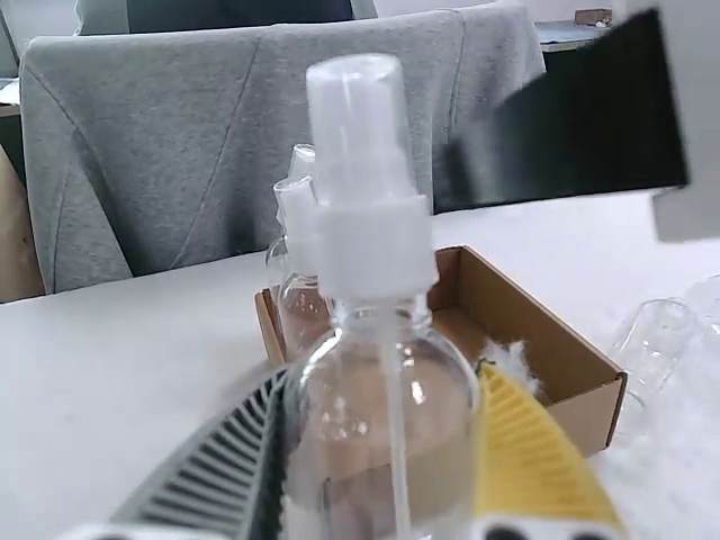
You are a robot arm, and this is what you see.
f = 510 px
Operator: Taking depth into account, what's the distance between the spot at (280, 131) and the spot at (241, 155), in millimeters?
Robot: About 43 millimeters, straight-line.
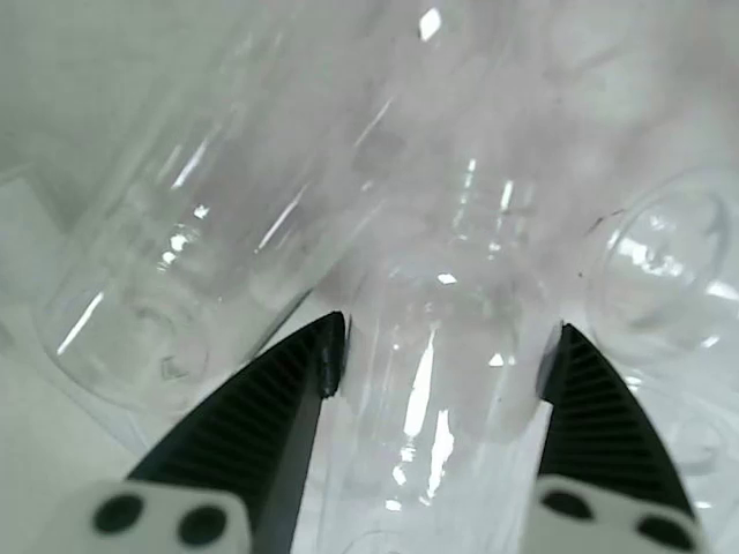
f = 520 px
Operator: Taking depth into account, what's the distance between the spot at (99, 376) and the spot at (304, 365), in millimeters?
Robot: About 60 millimeters, straight-line.
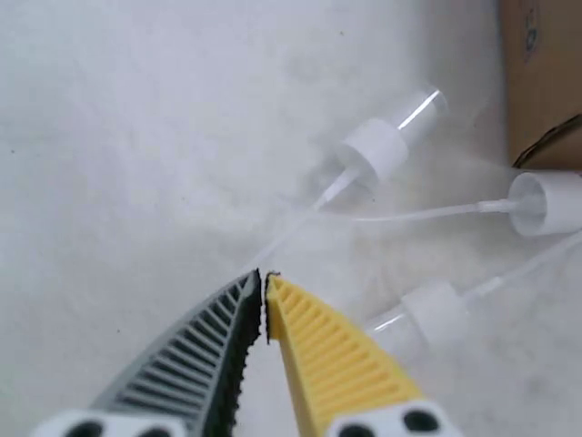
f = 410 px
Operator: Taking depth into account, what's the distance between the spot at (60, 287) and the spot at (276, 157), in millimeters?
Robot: About 101 millimeters, straight-line.
